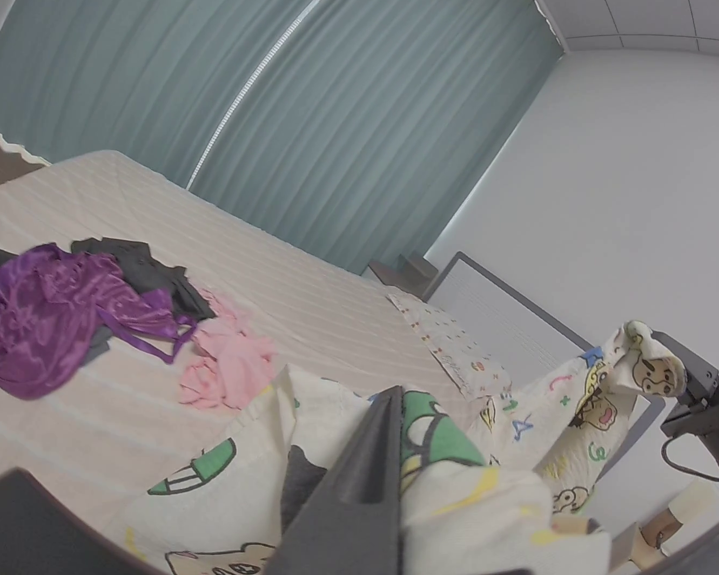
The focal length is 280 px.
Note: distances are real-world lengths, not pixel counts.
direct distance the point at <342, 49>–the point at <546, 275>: 1.7 metres
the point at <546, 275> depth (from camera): 1.3 metres
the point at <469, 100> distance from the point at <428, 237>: 1.1 metres
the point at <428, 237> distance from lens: 2.1 metres
